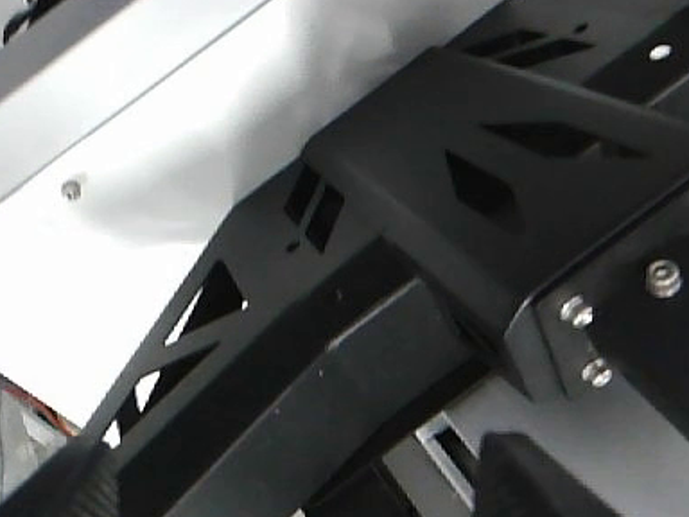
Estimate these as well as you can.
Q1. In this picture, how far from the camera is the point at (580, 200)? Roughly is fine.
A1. 27 cm.

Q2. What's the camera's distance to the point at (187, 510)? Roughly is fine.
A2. 30 cm.

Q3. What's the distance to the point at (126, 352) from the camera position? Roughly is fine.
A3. 47 cm.

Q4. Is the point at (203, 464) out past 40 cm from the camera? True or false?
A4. False.

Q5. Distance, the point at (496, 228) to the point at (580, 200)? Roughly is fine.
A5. 3 cm.

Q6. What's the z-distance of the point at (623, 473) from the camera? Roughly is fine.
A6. 34 cm.

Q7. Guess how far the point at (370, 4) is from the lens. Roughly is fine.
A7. 40 cm.

